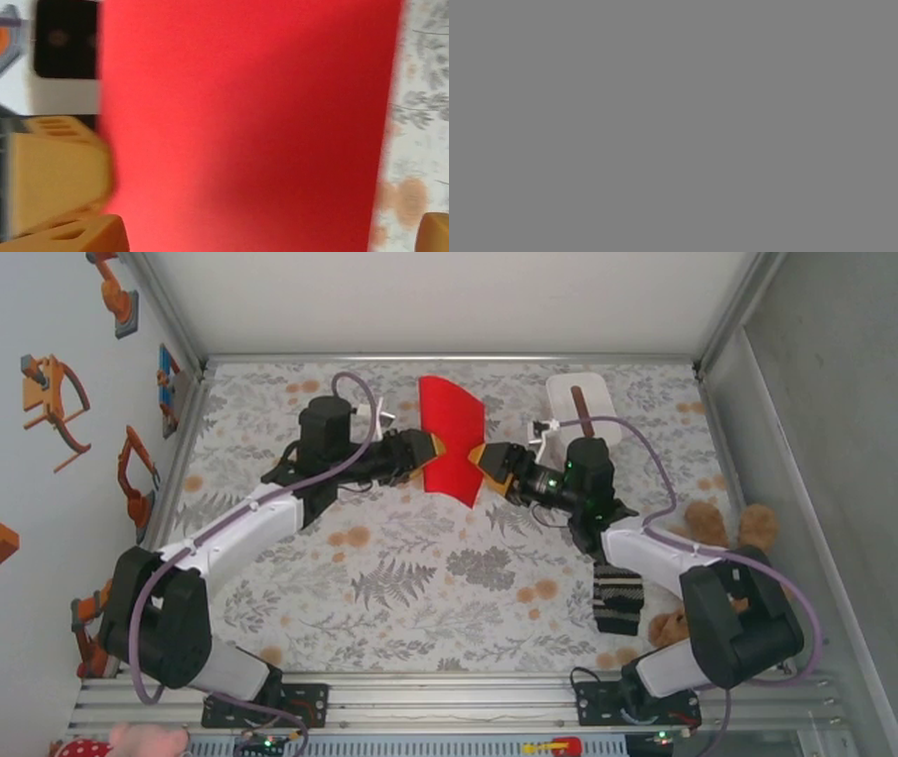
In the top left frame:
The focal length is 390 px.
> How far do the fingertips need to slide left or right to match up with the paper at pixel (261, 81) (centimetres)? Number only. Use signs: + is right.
-0.3
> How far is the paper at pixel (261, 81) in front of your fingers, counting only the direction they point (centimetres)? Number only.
2.4
